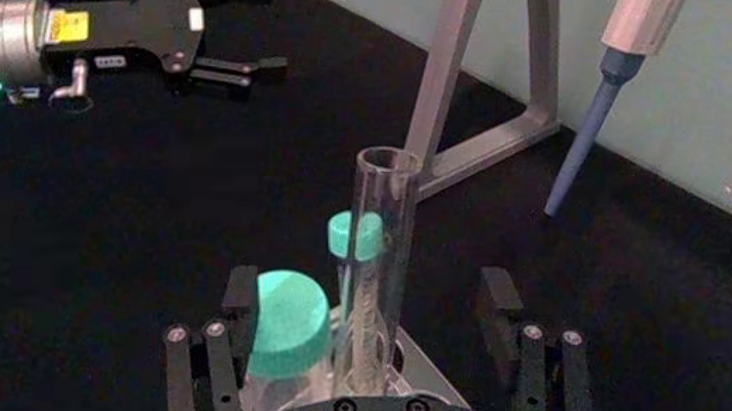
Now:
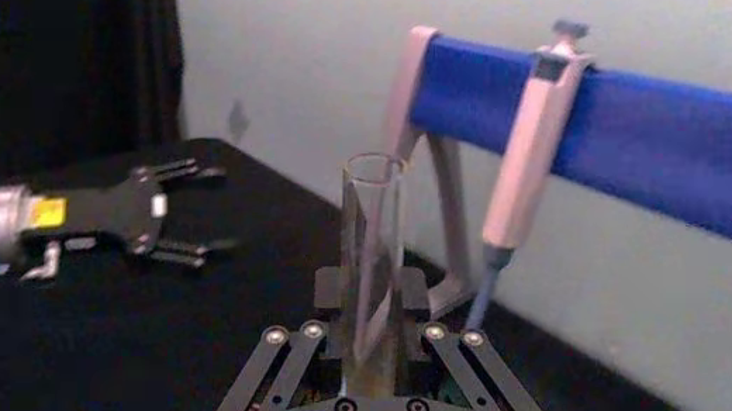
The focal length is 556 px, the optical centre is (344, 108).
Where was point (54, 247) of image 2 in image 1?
[81, 64]
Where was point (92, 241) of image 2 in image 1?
[122, 59]
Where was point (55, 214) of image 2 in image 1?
[78, 28]
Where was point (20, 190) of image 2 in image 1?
[35, 1]
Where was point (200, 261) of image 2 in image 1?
[247, 80]
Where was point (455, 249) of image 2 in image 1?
[542, 76]
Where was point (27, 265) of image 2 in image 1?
[55, 84]
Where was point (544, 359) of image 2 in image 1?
[642, 197]
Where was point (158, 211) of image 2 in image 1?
[195, 26]
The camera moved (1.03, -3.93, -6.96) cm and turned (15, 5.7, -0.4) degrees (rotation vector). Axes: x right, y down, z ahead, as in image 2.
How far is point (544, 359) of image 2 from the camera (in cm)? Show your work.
In image 1: (642, 197)
Lens distortion: small
With the camera's turn undone = (642, 197) rotated by (-15, -5.7, 0.4) degrees = (593, 350)
Parallax in x = 593 − 544 = 49 px
Pixels from centre = 593 − 344 = 249 px
Depth = (focal length × move right − pixels from centre × move ahead) / parallax = (556 × 1.03 − 249 × (-6.96)) / 49 = (572.68 − (-1733.04)) / 49 = 2305.72 / 49 = 47.1 cm
